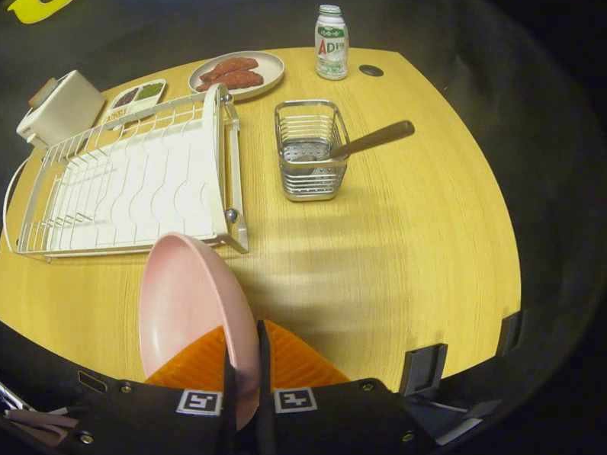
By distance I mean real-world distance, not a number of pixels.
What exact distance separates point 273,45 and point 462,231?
617 millimetres

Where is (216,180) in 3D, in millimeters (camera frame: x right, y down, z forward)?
(-73, -47, 200)

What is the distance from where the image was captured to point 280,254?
294mm

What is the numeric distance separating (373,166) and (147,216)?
12.89 inches

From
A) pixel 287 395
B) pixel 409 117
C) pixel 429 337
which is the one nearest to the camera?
pixel 287 395

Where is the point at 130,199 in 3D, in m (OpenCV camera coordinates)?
(-0.257, -0.050, 0.308)

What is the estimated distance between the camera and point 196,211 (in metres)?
0.301

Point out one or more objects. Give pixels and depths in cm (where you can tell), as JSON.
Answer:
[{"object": "metal wire basket", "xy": [309, 149]}, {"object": "small divided dish", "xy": [138, 97], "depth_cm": 39.3}, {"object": "pink plate", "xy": [187, 300]}, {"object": "wooden table", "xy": [401, 247], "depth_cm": 29.5}, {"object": "white wire dish rack", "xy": [135, 178]}, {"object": "spoon", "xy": [363, 143], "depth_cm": 19.6}]

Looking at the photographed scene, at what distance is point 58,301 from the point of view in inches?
9.81

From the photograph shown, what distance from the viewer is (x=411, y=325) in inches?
10.19

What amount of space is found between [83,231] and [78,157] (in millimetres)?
197

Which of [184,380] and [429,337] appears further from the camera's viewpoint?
[429,337]

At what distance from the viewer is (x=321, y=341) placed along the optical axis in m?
0.254

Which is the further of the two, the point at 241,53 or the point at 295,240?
the point at 241,53

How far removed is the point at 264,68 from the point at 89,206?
46.5 centimetres

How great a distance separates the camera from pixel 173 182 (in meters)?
0.318

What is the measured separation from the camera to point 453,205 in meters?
0.315

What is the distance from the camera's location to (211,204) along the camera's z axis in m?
0.203
